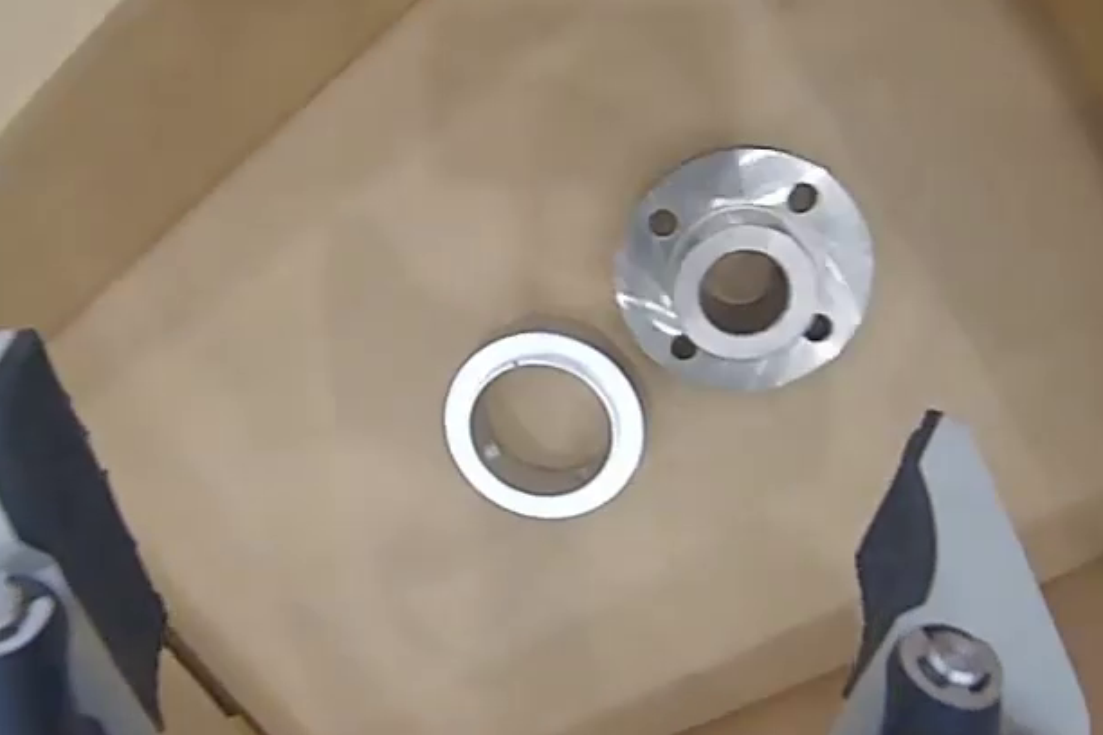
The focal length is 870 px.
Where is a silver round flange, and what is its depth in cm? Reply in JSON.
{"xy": [745, 271], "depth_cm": 19.4}
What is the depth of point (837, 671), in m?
0.228
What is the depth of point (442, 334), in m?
0.224
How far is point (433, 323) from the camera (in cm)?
22.3
